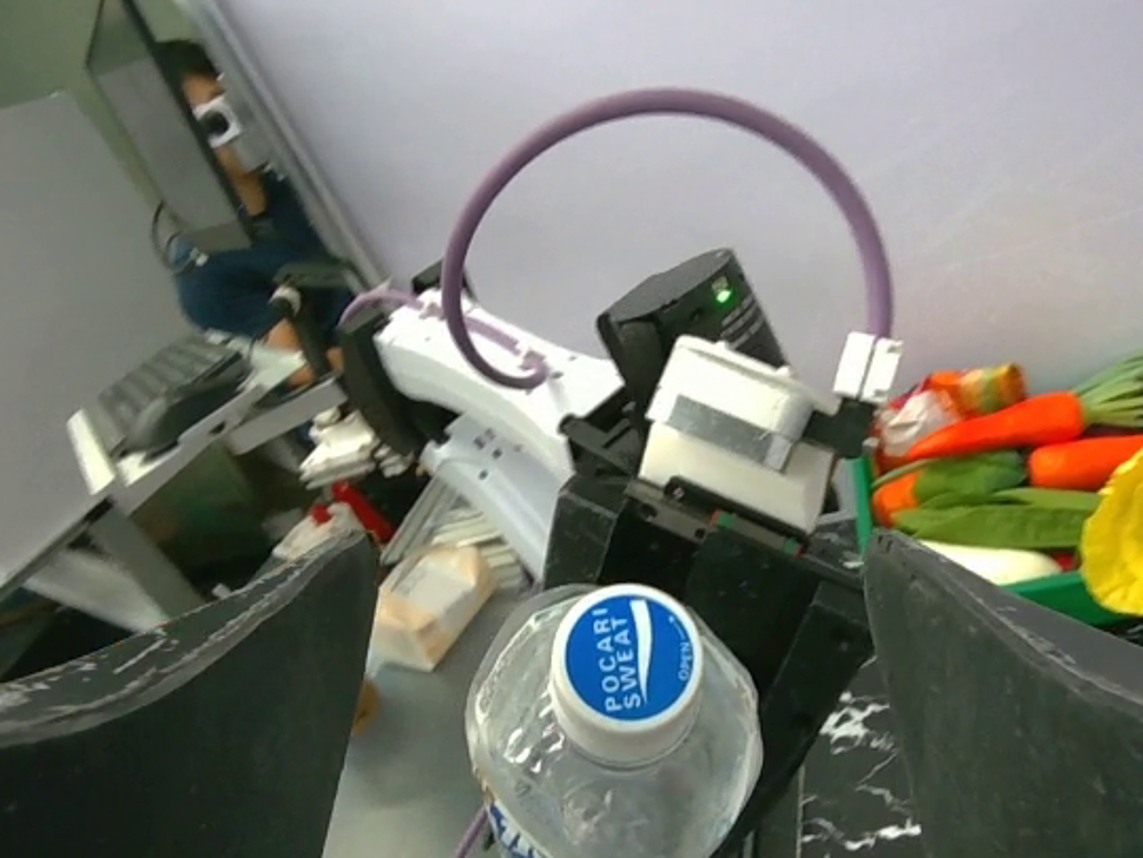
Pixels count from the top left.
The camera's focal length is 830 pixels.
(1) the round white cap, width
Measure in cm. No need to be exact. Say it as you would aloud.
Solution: three centimetres
